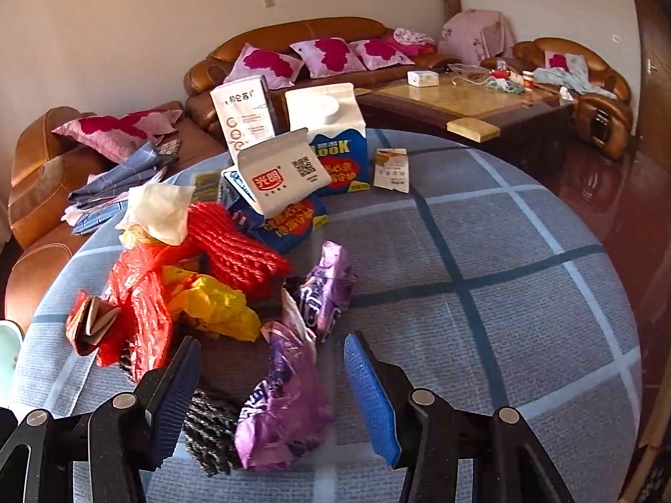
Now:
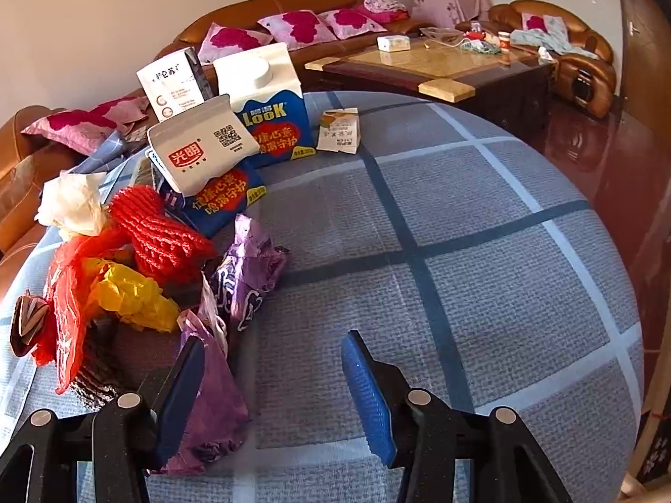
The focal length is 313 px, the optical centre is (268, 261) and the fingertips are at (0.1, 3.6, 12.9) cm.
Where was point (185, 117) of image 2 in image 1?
[269, 145]
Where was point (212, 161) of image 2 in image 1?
[291, 188]
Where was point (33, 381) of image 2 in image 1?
[86, 382]
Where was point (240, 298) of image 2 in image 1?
[327, 314]
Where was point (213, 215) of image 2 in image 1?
[282, 237]
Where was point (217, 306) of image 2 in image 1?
[302, 319]
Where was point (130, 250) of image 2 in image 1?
[200, 262]
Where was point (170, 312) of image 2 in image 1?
[254, 322]
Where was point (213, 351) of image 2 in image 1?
[306, 359]
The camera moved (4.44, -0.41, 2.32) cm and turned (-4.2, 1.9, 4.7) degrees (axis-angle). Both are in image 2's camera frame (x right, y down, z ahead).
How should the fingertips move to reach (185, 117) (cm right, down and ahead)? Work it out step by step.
Match in image 1: (269, 145)
Lens distortion: too large to triangulate
Depth by eye ≈ 20.0 cm
Right of the camera ≈ -5.9 cm
Down from the camera ≈ -10.2 cm
Offset = (right, down, depth) − fingertips = (-5.9, -10.2, 20.0) − (0.1, 3.6, 12.9) = (-6.0, -13.8, 7.1) cm
Is that point where the fingertips would close? no
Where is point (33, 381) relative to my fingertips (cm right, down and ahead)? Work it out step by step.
Match in image 1: (86, 382)
Lens distortion: too large to triangulate
Depth by eye ≈ 18.3 cm
Right of the camera ≈ -18.7 cm
Down from the camera ≈ 9.6 cm
Offset = (right, down, depth) − fingertips = (-18.7, 9.6, 18.3) − (0.1, 3.6, 12.9) = (-18.8, 6.0, 5.4) cm
Is that point where the fingertips would close? no
